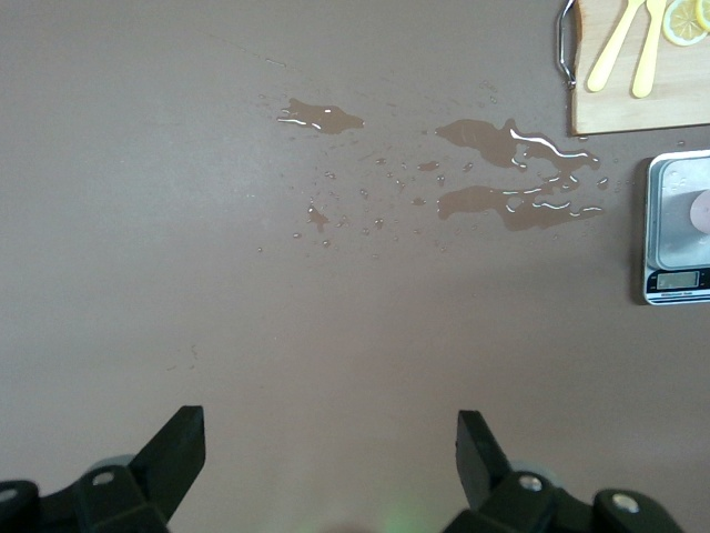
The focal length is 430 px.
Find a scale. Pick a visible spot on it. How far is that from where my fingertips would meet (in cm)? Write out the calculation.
Where the fingertips would meet: pixel (331, 434), depth: about 16.4 cm
Scale: pixel (677, 261), depth: about 56.1 cm
Forward = object depth - fingertip depth = 56.1 - 16.4 = 39.7 cm
Right of the fingertips: about 43.0 cm
Down from the fingertips: about -7.5 cm
Total distance = sqrt(forward^2 + right^2 + down^2) = sqrt(39.7^2 + 43.0^2 + (-7.5)^2) = 59.0 cm
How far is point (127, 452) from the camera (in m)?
0.685
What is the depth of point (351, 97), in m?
0.570
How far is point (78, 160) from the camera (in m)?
0.598
